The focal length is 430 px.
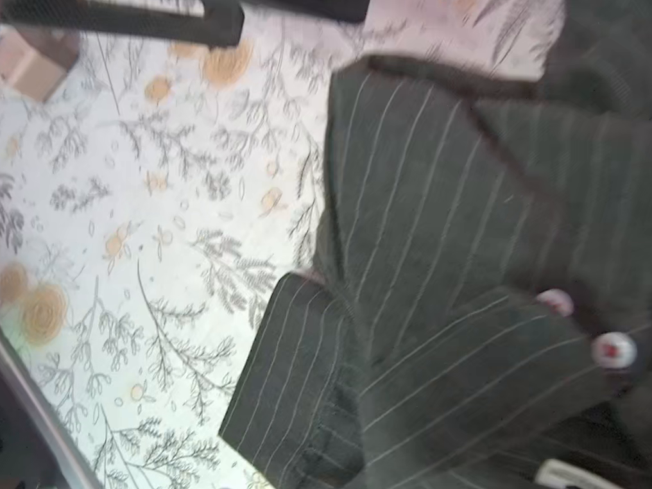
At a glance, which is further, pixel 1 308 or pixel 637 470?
pixel 1 308

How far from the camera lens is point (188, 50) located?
33.8 cm

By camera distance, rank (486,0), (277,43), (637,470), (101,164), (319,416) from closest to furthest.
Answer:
1. (637,470)
2. (319,416)
3. (486,0)
4. (277,43)
5. (101,164)

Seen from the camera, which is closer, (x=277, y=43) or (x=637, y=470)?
(x=637, y=470)

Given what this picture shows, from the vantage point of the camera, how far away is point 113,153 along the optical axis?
34.2 centimetres

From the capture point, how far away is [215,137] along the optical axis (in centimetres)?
30.7

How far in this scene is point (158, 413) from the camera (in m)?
0.272

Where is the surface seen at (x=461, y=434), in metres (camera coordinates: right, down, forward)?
(0.046, 0.060, 0.137)

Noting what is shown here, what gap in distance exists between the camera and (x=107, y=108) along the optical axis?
0.355 metres

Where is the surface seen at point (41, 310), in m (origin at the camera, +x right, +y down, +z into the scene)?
(-0.188, 0.044, 0.329)

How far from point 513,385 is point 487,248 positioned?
0.044m

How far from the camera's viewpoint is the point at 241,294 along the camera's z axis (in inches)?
10.61

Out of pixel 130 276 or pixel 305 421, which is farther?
pixel 130 276

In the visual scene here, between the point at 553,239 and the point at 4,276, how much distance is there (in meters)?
0.371

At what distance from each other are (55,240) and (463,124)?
305 mm

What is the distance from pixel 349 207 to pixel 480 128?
0.188 ft

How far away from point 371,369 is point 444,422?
35mm

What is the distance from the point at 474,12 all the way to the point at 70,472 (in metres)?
0.354

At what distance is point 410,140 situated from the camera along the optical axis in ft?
0.520

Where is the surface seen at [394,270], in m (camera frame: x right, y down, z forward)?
(0.028, 0.010, 0.163)

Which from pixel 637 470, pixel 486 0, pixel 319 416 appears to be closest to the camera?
pixel 637 470

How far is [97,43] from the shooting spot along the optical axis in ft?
1.244

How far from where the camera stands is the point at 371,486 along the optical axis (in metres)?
0.160
